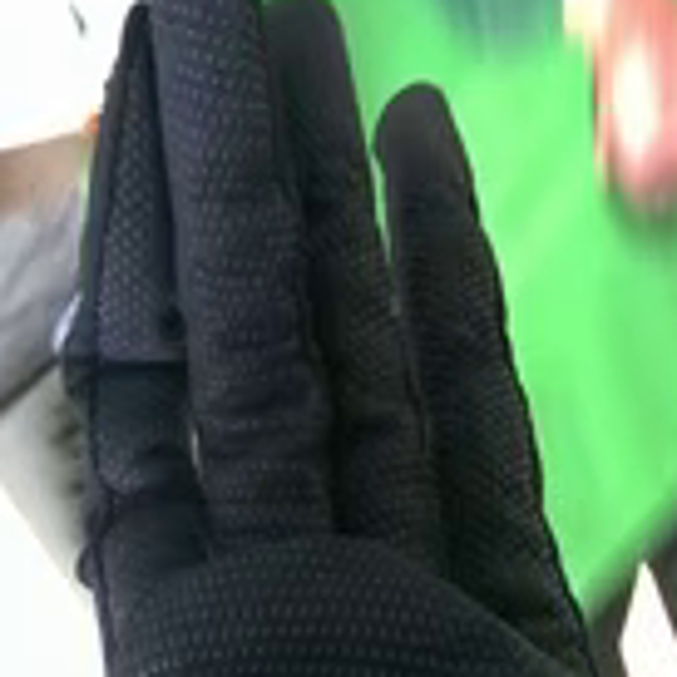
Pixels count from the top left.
Looking through the camera, pixel column 600, row 511 is about 117.5 centimeters away.
In this image, the depth of pixel column 536, row 407 is roughly 116.5 centimeters.
Judging by eye, pixel column 615, row 353 is 112.7 centimeters from the camera.
